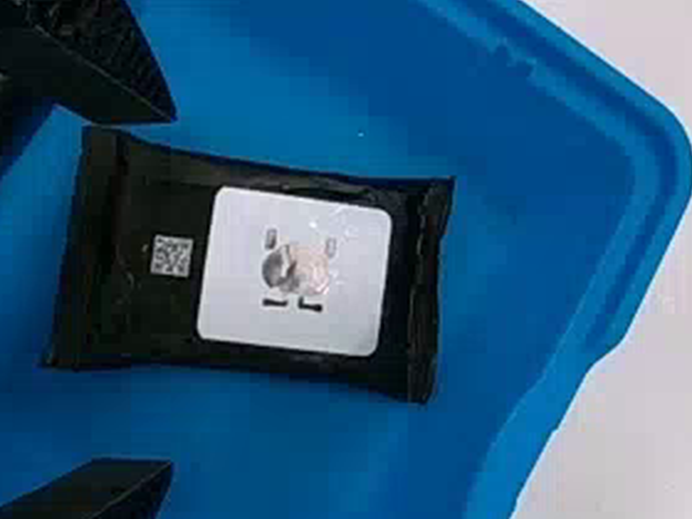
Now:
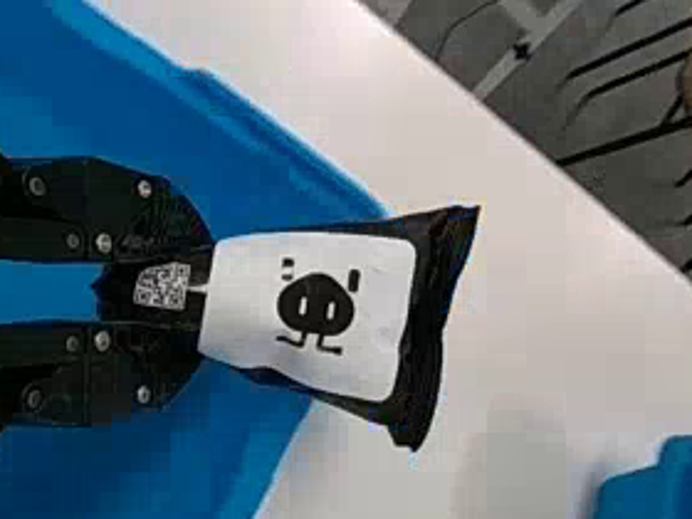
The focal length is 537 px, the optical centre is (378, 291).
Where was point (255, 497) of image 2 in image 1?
out of view
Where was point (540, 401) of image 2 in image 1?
out of view
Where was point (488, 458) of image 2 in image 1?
out of view
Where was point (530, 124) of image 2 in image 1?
out of view
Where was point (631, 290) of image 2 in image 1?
out of view
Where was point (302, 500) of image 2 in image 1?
[531, 490]
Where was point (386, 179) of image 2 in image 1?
[649, 66]
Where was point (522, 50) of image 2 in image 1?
out of view
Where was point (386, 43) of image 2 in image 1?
out of view
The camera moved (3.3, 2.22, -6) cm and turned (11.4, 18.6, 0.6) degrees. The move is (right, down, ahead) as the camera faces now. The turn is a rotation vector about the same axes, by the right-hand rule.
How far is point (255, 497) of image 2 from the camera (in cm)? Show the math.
In image 1: out of view, so can't triangulate
Depth ≈ 20.6 cm
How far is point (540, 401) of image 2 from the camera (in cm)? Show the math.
In image 1: out of view, so can't triangulate
Depth ≈ 36.9 cm
